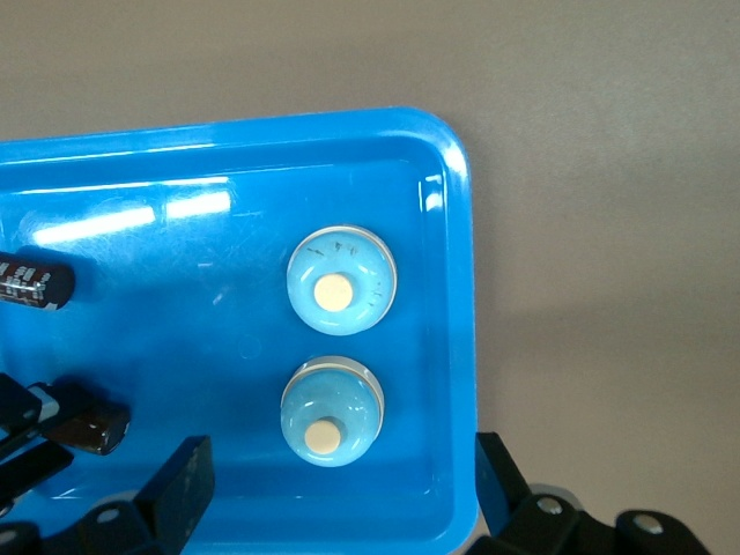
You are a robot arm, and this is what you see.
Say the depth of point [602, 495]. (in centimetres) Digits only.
28.8
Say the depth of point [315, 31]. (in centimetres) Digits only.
25.0
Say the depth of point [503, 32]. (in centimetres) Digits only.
24.3
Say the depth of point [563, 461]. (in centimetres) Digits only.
28.6
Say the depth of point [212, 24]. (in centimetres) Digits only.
25.3
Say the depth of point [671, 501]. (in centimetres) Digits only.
28.5
